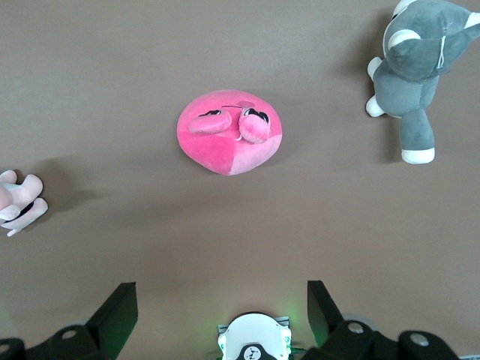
In the pointing direction, the distance still to close between the jaws and the plush @ [229, 130] is 29.4cm.
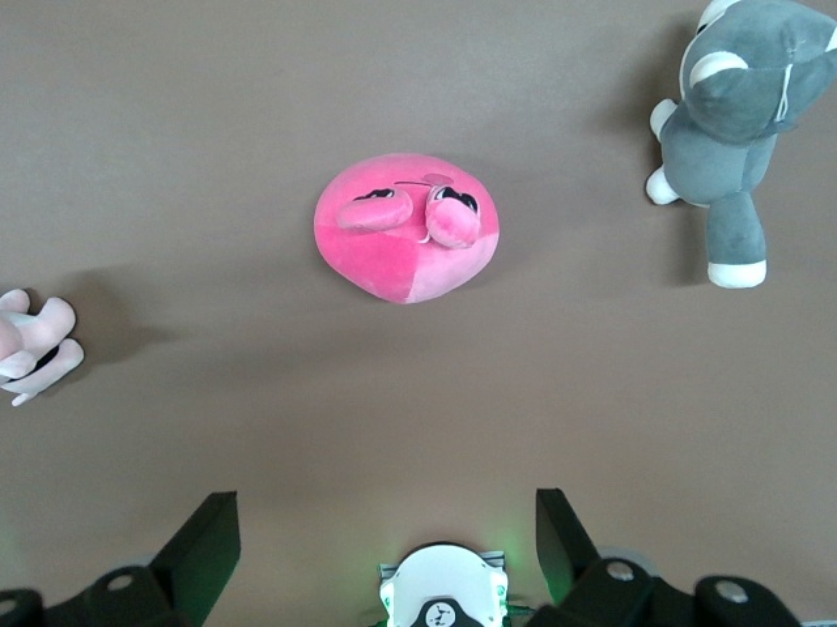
In the pointing direction, the distance still to close between the jaws and the pink toy @ [406, 222] is 28.9cm.
